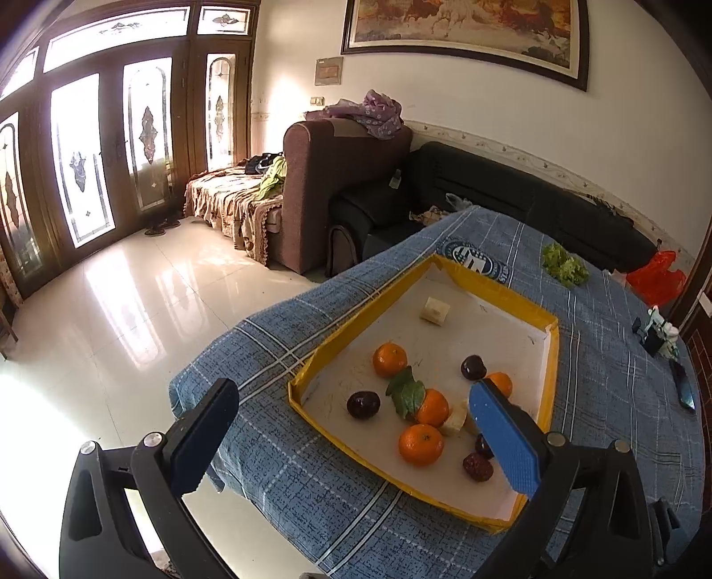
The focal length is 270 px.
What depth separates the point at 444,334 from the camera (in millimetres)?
331

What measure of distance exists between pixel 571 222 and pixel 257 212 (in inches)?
73.26

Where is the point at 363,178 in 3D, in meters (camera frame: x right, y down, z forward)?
(0.053, -0.706, 1.494)

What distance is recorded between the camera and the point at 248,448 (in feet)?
0.636

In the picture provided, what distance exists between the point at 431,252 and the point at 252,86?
326.4 cm

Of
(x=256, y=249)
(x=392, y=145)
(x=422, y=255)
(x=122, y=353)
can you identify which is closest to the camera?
(x=422, y=255)

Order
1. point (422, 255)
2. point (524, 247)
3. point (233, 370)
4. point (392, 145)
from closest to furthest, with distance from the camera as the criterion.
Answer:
point (233, 370)
point (422, 255)
point (524, 247)
point (392, 145)

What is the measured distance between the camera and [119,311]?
1256mm

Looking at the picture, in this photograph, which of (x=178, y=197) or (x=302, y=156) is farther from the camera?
(x=178, y=197)

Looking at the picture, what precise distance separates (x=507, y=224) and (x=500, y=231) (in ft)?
0.250

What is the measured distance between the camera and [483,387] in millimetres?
94

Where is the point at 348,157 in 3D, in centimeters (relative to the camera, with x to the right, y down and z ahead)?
(-3.5, -75.4, 131.7)

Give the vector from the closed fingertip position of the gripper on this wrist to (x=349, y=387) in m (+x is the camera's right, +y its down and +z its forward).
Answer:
(-0.005, 0.051, 0.127)

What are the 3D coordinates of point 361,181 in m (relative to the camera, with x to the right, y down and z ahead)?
(0.037, -0.683, 1.491)

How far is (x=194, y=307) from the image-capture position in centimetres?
137.3

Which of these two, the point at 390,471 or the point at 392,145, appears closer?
the point at 390,471

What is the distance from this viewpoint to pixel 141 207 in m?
2.008

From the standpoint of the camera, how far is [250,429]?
202 millimetres

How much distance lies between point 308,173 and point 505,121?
130.3cm

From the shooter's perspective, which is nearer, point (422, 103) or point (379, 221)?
point (379, 221)

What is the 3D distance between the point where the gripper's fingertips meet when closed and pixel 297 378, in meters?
0.101

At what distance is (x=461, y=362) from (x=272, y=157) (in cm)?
241.0

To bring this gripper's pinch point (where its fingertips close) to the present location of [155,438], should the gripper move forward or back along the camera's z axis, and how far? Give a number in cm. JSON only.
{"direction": "back", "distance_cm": 7.2}

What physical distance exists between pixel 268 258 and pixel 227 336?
4.952 ft

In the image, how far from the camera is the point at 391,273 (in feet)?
1.353

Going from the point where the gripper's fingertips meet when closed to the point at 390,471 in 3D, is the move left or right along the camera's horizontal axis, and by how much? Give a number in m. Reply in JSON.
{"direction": "right", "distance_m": 0.030}

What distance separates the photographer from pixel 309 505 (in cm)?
16.3
